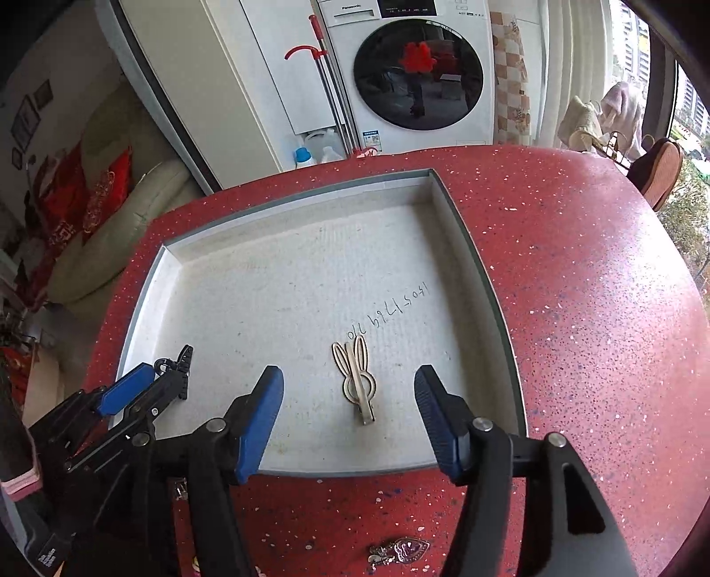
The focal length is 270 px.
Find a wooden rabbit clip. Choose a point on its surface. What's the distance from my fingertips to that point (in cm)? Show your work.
Where the fingertips would meet: at (349, 378), depth ≈ 12.9 cm
Wooden rabbit clip: at (351, 359), depth ≈ 16.9 cm
Ahead = object depth − fingertip depth = 16.9 − 12.9 = 4.0 cm
Right of the fingertips ≈ 0.1 cm
Down from the fingertips ≈ -0.1 cm
Distance = √(ahead² + right² + down²) = √(4.0² + 0.1² + (-0.1)²) = 4.0 cm
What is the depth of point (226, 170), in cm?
85.2
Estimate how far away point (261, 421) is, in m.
0.084
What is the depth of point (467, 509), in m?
0.045
